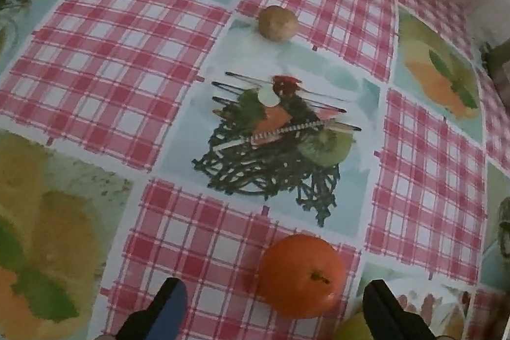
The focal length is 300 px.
the orange mandarin camera range: 12.5cm
object width the orange mandarin: 3.9cm
